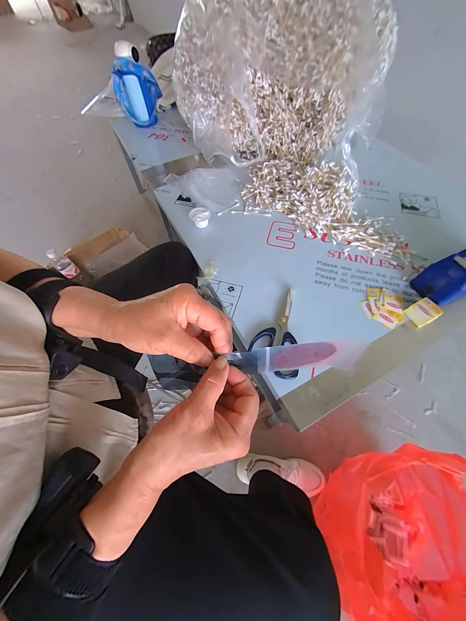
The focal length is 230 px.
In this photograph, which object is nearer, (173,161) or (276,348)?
(276,348)

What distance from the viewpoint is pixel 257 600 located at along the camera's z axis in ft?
0.808

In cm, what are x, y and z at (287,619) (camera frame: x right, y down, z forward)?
(5.9, 33.0, 24.1)

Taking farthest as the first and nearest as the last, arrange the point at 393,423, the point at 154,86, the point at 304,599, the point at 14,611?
the point at 154,86 → the point at 393,423 → the point at 304,599 → the point at 14,611

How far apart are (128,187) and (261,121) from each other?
1.166m

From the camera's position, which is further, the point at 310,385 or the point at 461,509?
the point at 461,509

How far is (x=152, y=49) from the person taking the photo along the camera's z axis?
0.913 metres

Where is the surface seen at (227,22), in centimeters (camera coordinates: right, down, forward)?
(-1.3, -69.9, 54.7)

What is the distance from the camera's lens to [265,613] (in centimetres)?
24.3

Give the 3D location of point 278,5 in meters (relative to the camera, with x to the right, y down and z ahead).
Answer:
(0.109, -0.738, 0.545)

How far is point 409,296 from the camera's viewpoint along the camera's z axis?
0.468 meters

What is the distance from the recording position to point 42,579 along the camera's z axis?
0.155 meters

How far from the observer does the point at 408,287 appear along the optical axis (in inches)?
18.83

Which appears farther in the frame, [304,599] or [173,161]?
[173,161]

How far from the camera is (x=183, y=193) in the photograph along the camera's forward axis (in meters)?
0.657

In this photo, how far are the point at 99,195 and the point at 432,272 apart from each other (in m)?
1.820

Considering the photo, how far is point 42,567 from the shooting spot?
157 mm

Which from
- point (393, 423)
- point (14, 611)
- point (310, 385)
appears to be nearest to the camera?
point (14, 611)

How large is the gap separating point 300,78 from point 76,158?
6.063 ft

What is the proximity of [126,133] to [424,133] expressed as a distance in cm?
118.1

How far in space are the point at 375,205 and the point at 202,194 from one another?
1.578 feet

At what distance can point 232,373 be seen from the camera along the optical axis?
0.735ft

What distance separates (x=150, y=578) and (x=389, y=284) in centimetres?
59.8
